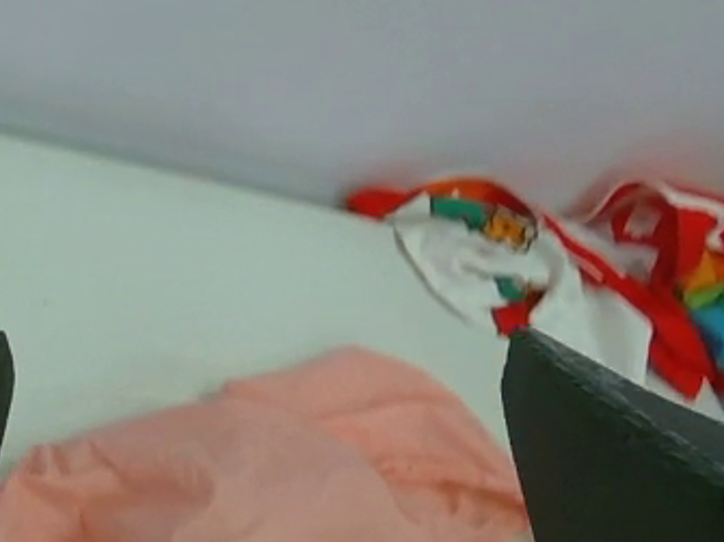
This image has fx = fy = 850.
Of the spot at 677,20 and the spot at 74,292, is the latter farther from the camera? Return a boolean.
false
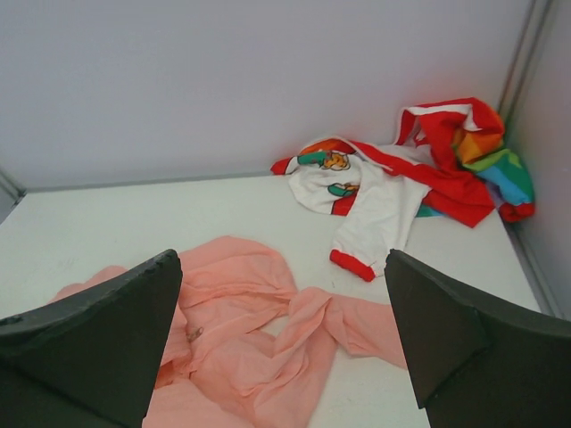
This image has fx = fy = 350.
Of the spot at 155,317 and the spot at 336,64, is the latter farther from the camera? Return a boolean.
true
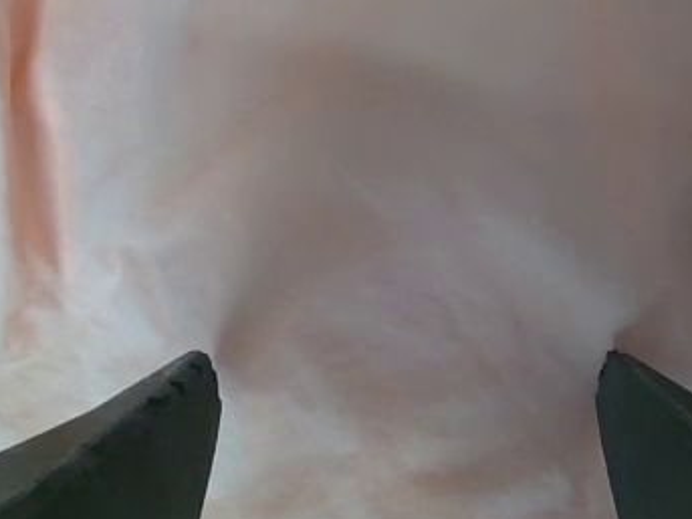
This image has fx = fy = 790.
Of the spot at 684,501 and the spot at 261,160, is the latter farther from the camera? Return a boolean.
true
